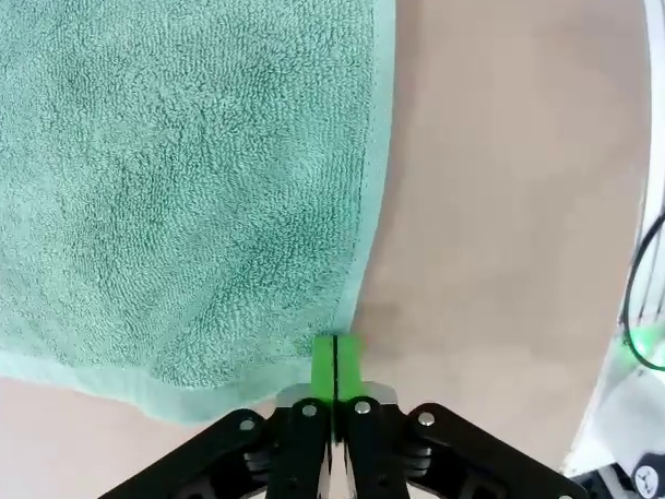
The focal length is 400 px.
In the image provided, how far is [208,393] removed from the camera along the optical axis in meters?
0.171

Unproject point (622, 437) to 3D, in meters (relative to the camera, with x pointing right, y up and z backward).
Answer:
(0.306, -0.197, -0.302)

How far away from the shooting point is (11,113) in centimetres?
12.2

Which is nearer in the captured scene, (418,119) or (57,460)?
(418,119)

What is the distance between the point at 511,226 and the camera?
141mm

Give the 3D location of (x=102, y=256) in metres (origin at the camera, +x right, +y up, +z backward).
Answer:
(-0.096, -0.002, -0.146)

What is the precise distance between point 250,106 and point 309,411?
0.322 ft

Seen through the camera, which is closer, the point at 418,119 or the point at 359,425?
the point at 359,425

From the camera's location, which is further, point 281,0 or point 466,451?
point 281,0

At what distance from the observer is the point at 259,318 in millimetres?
155

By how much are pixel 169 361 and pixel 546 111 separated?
7.37 inches

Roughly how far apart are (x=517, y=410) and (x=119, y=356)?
0.199 meters

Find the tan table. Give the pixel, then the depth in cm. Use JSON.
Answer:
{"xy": [502, 204], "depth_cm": 13.8}

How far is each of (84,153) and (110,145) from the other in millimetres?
13

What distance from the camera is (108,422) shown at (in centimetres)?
18.2

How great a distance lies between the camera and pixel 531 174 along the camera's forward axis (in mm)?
134

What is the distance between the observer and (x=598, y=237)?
0.142 meters

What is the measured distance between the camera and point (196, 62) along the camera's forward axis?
0.394 ft
